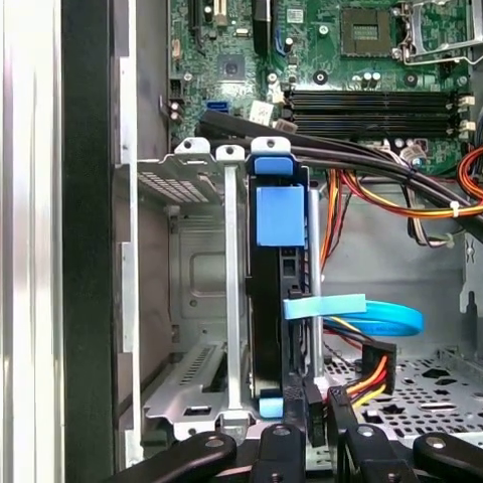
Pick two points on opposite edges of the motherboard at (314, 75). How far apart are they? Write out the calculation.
Actual span ≈ 23.1 cm
Edges: (170, 59), (459, 92)
Span in the image = √((459 − 170)² + (92 − 59)²) = 291 px
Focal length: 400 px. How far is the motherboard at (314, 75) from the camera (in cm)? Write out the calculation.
Depth = focal length × actual span / span in the image = 400 × 23.1 / 291 = 31.8 cm
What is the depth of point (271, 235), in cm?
17.5
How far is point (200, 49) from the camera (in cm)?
31.0
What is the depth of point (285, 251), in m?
0.180
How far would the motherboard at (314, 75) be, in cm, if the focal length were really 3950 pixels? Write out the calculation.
Depth = focal length × actual span / span in the image = 3950 × 23.1 / 291 = 313.6 cm
